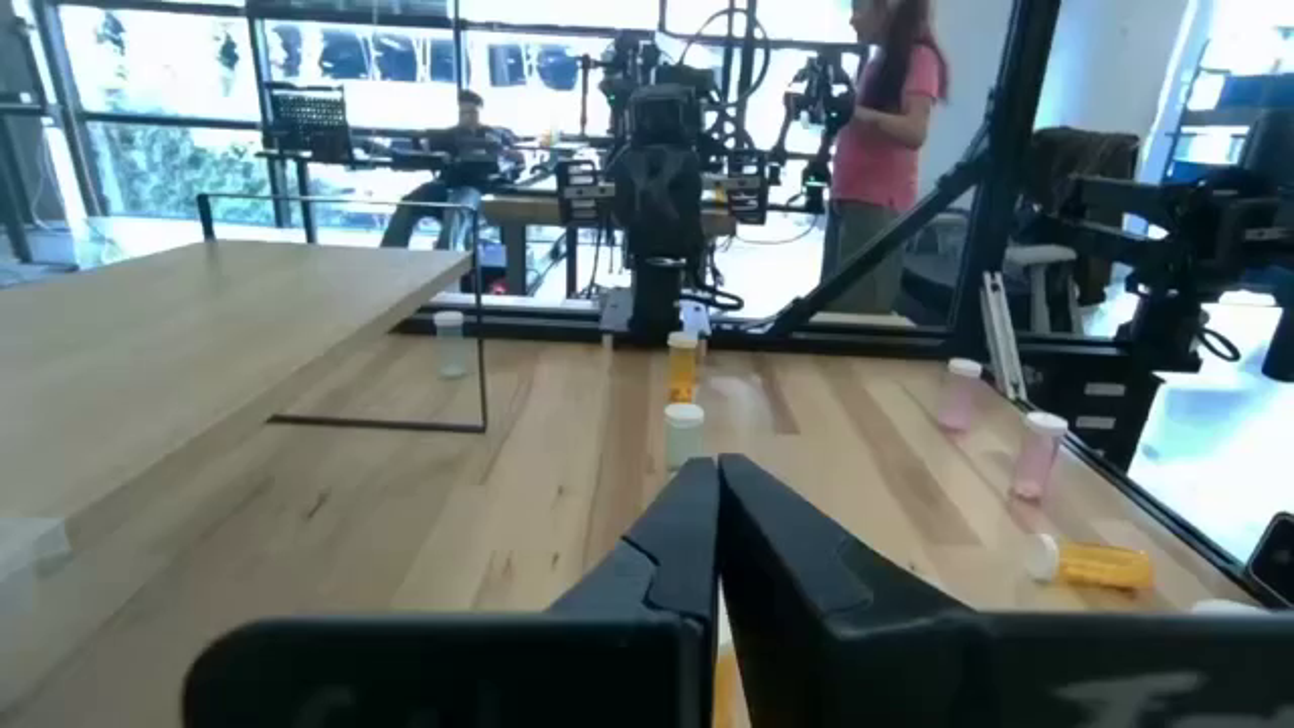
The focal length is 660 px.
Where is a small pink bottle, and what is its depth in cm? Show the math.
Position in the image: (1044, 425)
Edge pixels: (1021, 496), (1050, 416)
Apparent size = √((1050 − 1021)² + (496 − 416)²) = 85 px
True size ≈ 6.5 cm
Depth = focal length × true size / apparent size = 660 × 6.5 / 85 = 50.5 cm
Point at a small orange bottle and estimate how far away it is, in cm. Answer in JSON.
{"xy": [1094, 565], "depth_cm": 38.6}
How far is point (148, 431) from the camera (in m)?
0.206
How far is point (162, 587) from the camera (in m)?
0.347
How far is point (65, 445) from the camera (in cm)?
19.4
